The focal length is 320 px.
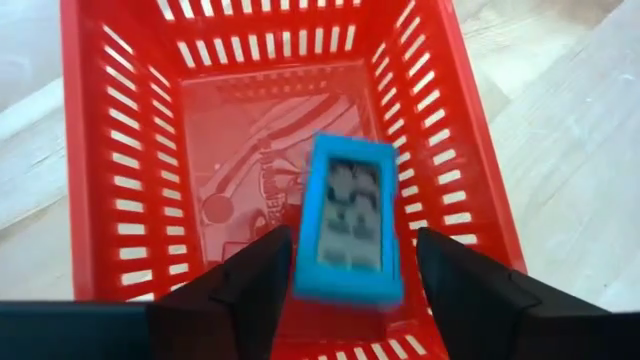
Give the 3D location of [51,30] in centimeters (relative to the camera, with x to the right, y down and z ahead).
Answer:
(-12.3, -6.9, 14.6)

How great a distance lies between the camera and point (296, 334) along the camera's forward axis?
12.9 centimetres

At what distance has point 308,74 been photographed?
151mm

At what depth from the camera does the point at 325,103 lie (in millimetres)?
150

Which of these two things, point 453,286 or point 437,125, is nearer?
point 453,286

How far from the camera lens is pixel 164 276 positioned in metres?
0.108

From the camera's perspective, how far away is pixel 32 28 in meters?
0.145

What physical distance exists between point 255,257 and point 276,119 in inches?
3.21

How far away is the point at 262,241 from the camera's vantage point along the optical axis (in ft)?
0.298

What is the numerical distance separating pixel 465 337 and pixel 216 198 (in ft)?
0.341

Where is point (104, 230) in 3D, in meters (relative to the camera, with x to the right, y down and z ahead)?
(-0.058, 0.013, 0.086)

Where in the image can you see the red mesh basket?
[119, 150]

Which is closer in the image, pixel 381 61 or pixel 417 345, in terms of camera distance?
pixel 417 345

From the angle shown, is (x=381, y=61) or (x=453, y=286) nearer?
(x=453, y=286)

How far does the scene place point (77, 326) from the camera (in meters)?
0.036

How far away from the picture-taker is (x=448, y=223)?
11.3cm

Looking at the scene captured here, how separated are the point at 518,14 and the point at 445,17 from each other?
0.105 m

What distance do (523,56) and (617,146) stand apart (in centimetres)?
6.7
